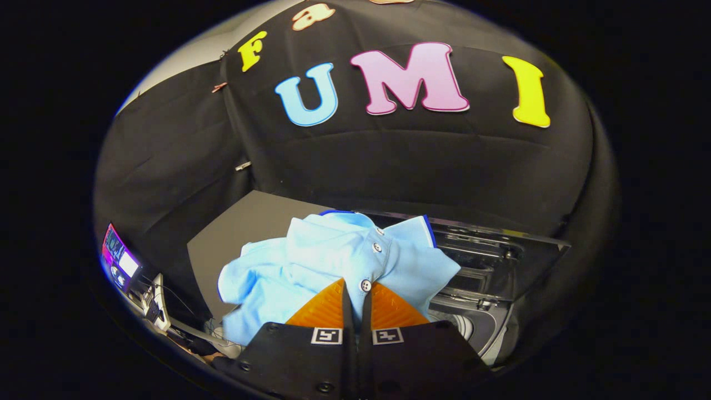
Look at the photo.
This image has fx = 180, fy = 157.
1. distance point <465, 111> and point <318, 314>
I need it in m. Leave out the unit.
0.698
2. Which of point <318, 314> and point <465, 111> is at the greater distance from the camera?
point <465, 111>
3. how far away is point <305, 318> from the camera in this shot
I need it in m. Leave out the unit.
0.080
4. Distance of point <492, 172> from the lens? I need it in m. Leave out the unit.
0.557
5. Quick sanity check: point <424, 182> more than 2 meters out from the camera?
no
